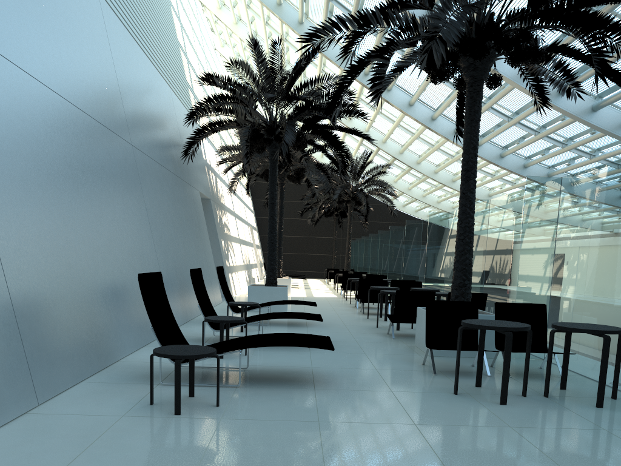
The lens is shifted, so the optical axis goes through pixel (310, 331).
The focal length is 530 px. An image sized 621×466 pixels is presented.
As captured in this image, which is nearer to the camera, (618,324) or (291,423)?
(291,423)

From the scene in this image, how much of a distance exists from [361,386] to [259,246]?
31710mm

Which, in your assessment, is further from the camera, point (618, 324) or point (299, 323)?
point (299, 323)

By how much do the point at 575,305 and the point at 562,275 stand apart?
0.58 metres

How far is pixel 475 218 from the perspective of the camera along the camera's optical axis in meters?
10.4

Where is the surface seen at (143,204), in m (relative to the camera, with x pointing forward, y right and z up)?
(9.16, -2.90, 2.19)

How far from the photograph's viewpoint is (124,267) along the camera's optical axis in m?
7.54

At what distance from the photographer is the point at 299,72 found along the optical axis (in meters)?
12.8

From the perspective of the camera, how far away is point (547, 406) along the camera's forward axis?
5.22 metres

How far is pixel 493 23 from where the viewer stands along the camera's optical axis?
22.9ft

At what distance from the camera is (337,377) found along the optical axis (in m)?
6.18

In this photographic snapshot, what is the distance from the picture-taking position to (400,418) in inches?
183

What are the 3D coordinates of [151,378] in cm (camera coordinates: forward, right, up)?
(475, -143, -43)

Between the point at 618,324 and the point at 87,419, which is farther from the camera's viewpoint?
the point at 618,324

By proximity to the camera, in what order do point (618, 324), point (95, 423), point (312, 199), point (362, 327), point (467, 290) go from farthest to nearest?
point (312, 199) > point (362, 327) > point (467, 290) > point (618, 324) > point (95, 423)

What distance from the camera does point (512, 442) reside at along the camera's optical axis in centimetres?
412

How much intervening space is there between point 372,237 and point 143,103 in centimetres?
1518

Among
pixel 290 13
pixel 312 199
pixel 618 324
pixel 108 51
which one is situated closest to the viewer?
pixel 618 324

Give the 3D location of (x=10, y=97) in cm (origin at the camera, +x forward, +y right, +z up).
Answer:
(514, -292, 227)

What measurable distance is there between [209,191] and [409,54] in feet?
32.4

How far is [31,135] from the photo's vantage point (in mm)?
5451

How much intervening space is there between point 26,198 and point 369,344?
5.44 meters

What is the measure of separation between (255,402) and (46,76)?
4.55 m
